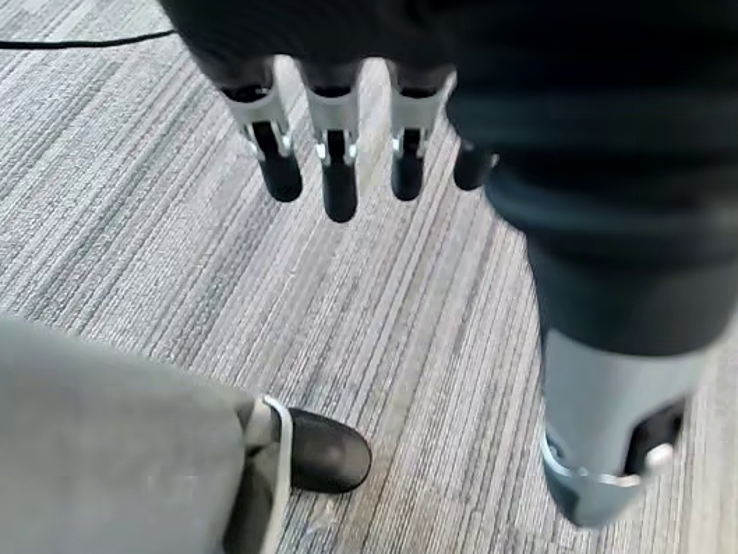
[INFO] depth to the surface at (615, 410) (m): 0.059
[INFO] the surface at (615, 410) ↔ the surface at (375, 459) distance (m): 0.388
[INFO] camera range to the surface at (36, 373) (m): 0.110
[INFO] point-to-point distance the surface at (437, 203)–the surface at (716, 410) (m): 0.416
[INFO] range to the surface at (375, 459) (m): 0.411
